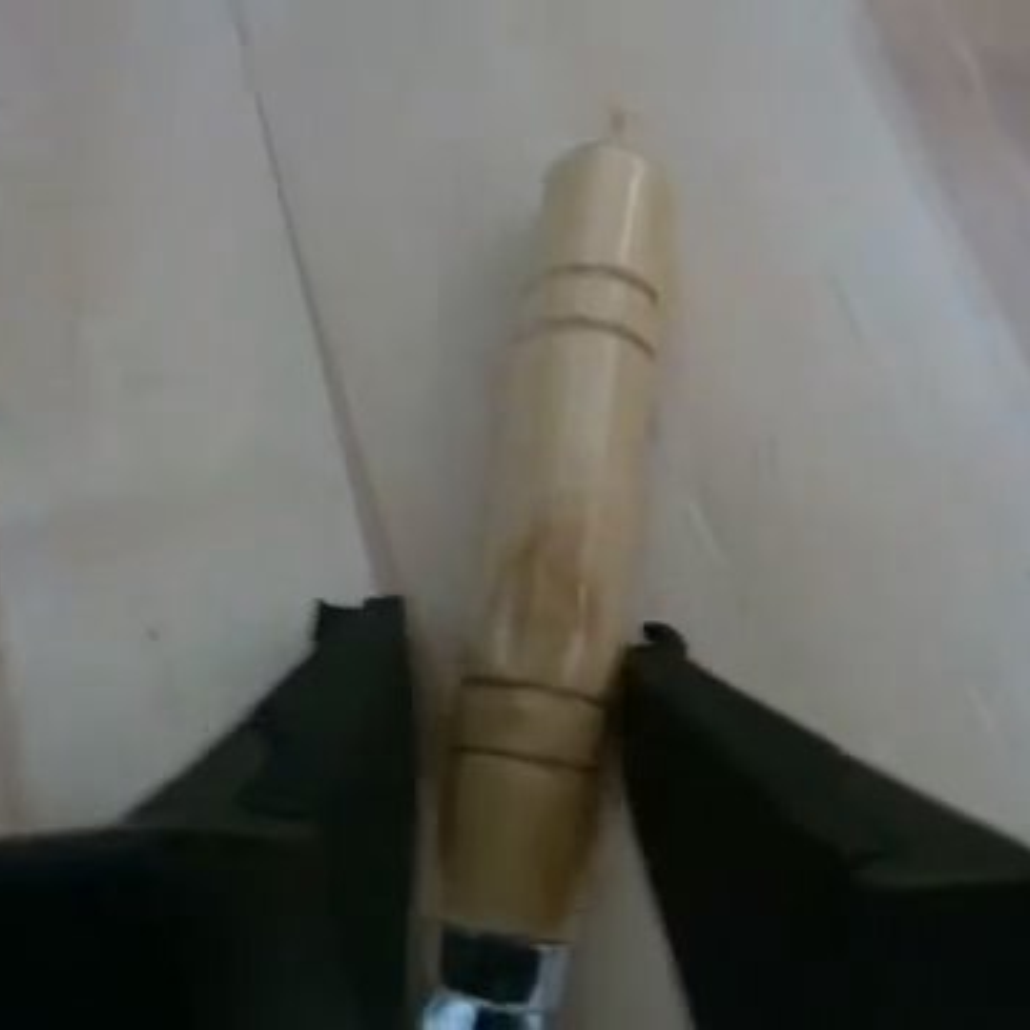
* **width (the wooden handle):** 14 millimetres
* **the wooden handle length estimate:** 77 millimetres
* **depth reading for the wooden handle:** 85 millimetres
